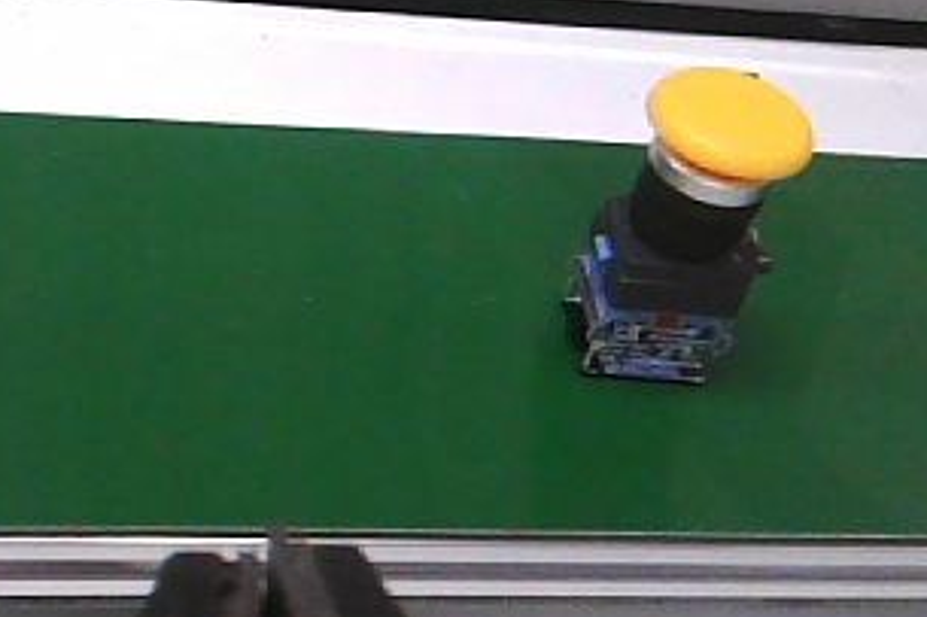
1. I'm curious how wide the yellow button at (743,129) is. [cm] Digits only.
3.5
